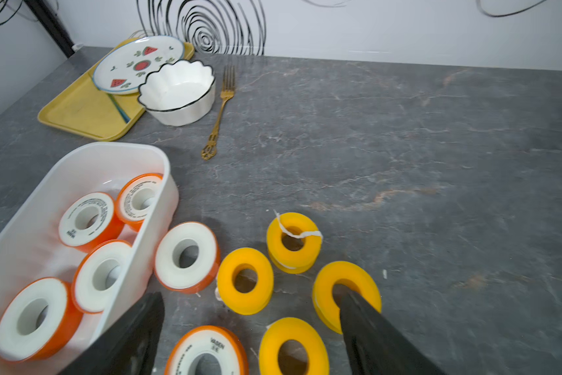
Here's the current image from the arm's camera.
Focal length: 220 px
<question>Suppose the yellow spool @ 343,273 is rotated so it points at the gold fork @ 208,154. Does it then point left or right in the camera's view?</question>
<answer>left</answer>
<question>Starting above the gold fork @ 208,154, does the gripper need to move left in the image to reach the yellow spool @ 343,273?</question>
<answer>no</answer>
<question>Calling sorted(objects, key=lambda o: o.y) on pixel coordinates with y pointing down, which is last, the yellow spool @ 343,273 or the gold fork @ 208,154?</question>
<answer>the yellow spool</answer>
